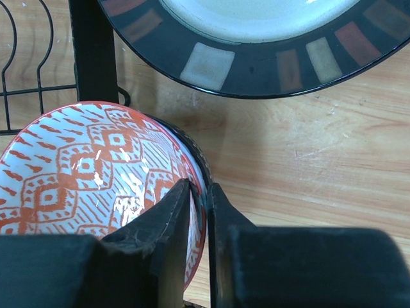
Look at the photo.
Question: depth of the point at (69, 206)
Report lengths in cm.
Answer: 17.5 cm.

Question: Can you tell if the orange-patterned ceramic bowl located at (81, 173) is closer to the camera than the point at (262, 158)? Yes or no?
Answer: yes

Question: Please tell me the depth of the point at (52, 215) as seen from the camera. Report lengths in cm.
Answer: I'd say 17.0 cm.

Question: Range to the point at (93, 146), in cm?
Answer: Approximately 17.0 cm.

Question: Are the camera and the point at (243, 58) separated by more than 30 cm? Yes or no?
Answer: no

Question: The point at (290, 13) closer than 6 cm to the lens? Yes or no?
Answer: no

